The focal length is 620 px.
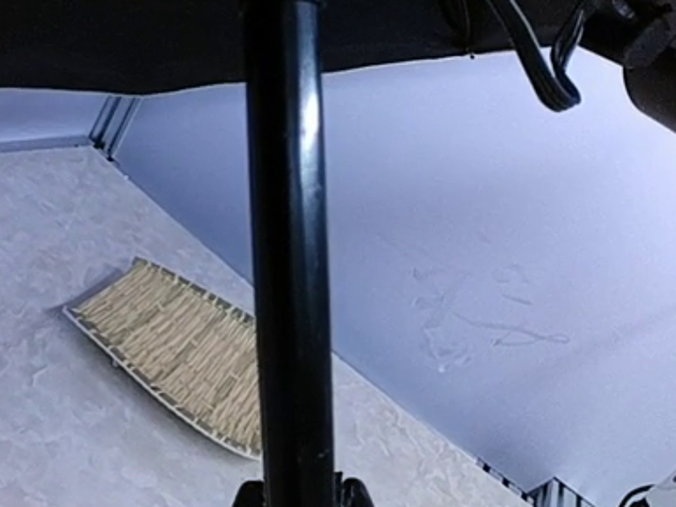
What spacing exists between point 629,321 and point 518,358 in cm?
13.4

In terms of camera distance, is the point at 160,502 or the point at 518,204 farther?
the point at 518,204

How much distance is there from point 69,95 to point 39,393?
0.446 m

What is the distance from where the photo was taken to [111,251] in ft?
1.909

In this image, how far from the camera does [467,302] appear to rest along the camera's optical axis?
699 millimetres

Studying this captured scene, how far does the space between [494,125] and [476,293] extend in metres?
0.189

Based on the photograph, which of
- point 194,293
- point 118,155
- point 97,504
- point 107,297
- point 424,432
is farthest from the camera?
point 118,155

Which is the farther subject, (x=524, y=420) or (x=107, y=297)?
(x=524, y=420)

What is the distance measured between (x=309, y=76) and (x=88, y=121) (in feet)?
2.622

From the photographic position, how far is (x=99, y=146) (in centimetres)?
79.2

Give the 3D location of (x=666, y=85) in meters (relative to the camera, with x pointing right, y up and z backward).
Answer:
(0.104, 0.050, -0.171)

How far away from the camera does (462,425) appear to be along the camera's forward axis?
73.4 cm

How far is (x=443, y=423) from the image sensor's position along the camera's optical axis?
74.1 centimetres

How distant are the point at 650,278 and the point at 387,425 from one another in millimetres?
326

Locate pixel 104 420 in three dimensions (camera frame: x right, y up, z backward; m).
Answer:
(-0.164, -0.122, -0.411)

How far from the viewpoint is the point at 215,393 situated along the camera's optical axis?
49.7 cm

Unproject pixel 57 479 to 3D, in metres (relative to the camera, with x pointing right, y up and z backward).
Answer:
(-0.173, -0.146, -0.346)

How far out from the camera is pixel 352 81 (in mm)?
685

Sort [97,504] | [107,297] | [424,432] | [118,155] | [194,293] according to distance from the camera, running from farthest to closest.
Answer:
1. [118,155]
2. [424,432]
3. [194,293]
4. [107,297]
5. [97,504]

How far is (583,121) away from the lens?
0.614 m

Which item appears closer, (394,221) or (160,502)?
(160,502)

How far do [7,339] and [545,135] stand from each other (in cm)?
54.7

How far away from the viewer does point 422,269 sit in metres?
0.707
